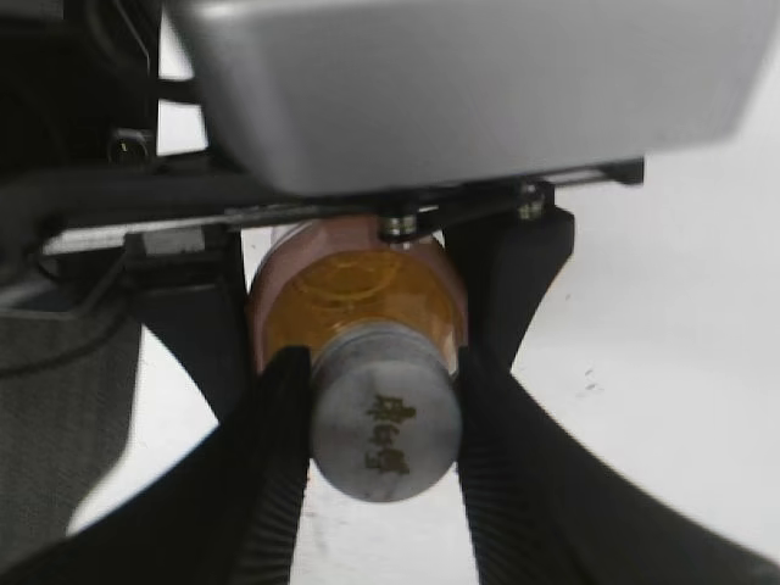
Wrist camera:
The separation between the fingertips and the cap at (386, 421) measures 0.7 in.
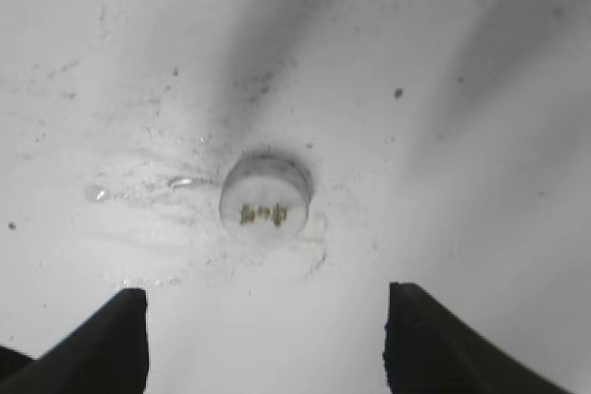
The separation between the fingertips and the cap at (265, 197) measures 1.9 in.
